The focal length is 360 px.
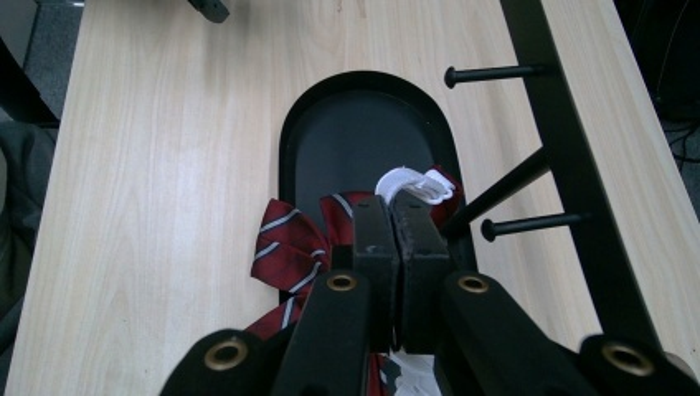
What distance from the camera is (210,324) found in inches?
11.13

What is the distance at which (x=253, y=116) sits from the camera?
1.126 feet

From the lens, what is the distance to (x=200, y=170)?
322 millimetres

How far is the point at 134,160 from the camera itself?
12.57 inches

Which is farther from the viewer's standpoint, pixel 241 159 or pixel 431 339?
pixel 241 159

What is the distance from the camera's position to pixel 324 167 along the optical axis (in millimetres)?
329

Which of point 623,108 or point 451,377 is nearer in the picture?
point 451,377

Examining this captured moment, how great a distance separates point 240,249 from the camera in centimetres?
30.3

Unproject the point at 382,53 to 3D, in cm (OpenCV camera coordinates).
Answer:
(3.5, -15.2, 37.9)

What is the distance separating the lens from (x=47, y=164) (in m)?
0.402

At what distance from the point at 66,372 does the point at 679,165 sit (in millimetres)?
1678

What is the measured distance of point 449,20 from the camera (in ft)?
1.312

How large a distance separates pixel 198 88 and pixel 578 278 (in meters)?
0.395

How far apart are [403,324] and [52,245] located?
33.2cm

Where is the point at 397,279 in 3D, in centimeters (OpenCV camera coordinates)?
(1.0, 1.8, 7.9)

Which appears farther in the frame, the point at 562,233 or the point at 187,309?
the point at 562,233

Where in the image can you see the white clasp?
(416, 182)

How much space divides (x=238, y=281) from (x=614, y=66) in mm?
459
